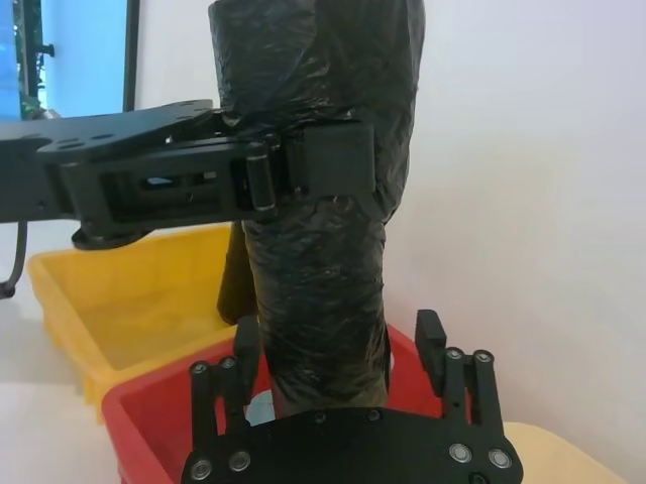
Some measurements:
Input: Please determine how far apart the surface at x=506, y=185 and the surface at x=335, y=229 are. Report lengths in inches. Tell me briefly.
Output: From the surface at x=506, y=185 to the surface at x=335, y=229 it is 11.2 in.
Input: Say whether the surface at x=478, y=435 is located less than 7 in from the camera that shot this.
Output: Yes
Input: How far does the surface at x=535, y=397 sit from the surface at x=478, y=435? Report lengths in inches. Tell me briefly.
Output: The real-world distance between the surface at x=478, y=435 and the surface at x=535, y=397 is approximately 12.2 in.
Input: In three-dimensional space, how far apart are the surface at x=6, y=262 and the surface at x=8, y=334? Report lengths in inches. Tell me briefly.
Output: Between the surface at x=6, y=262 and the surface at x=8, y=334, the distance is 4.9 in.
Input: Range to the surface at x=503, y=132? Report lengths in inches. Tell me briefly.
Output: Seen from the camera, the surface at x=503, y=132 lies at a depth of 13.4 in.
